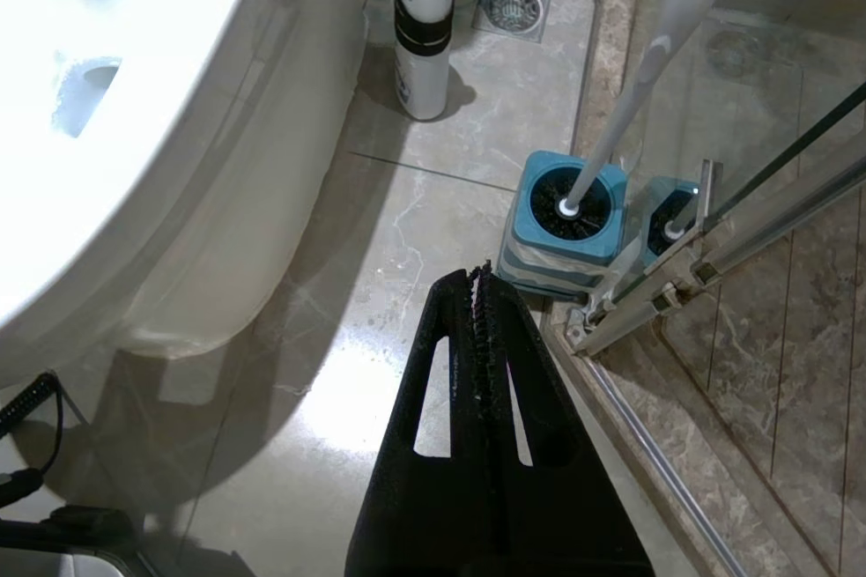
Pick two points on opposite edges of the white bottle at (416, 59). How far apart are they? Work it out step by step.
Physical size ≈ 5.8 cm
Endpoints: (395, 59), (447, 59)
Size in the image = 447 − 395 = 52 px
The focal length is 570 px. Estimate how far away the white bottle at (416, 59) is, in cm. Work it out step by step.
Depth = focal length × physical size ÷ size in the image = 570 × 5.8 ÷ 52 = 63.6 cm
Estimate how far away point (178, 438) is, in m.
0.629
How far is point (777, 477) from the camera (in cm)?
58.8
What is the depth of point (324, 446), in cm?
62.0
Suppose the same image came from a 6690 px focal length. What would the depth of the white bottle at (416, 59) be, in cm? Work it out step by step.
Depth = focal length × physical size ÷ size in the image = 6690 × 5.8 ÷ 52 = 746.2 cm
